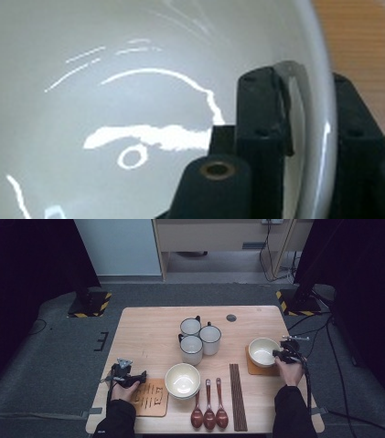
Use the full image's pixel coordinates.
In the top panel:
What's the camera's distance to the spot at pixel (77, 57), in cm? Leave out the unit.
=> 18
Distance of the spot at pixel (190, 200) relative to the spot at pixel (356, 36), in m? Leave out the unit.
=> 0.10
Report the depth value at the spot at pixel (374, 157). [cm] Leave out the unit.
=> 7
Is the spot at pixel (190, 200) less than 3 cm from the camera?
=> no
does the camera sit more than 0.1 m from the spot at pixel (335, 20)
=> yes
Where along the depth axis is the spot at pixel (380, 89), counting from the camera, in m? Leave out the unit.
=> 0.13
